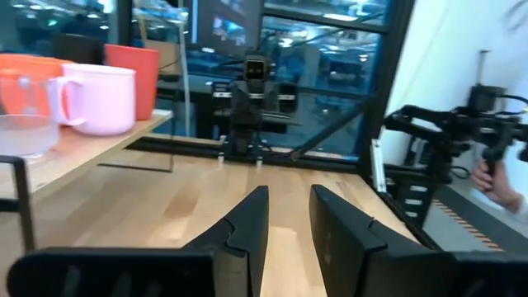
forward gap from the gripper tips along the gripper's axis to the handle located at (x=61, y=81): 23.3 centimeters.
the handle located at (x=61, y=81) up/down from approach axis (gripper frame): Up 2.6 centimeters.
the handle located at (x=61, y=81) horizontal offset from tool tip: Left 26.0 centimeters.
